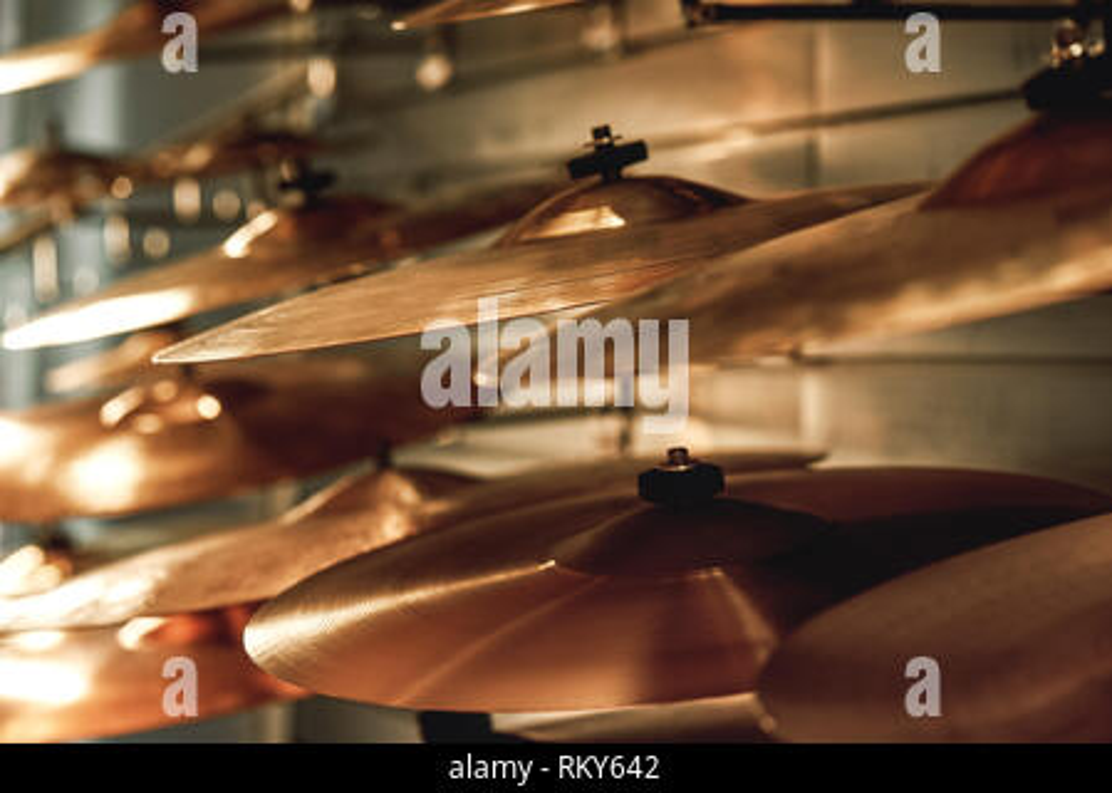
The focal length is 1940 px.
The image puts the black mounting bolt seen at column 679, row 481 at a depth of 91.2 centimeters.
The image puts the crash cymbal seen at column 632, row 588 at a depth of 84.1 centimeters.
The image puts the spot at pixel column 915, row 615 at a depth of 75.2 centimeters.
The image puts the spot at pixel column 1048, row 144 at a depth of 67.1 centimeters.
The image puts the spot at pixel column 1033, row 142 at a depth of 67.5 centimeters.
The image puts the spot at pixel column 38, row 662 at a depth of 113.1 centimeters.
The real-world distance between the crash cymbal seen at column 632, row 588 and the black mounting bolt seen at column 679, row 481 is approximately 8.7 centimeters.
